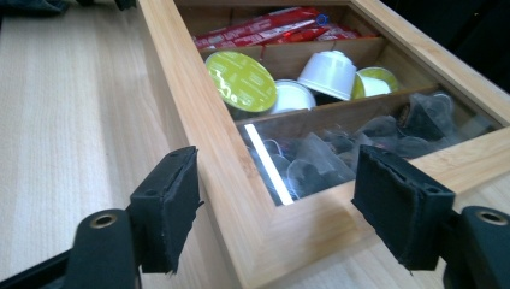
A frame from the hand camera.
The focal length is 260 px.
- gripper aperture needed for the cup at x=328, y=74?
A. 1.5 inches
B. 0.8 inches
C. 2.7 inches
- A.
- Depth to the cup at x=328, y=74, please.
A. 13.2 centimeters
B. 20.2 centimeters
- B.
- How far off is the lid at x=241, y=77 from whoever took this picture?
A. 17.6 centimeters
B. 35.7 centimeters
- A.
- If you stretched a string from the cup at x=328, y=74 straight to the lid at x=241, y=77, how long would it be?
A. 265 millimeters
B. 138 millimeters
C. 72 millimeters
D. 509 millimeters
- C.
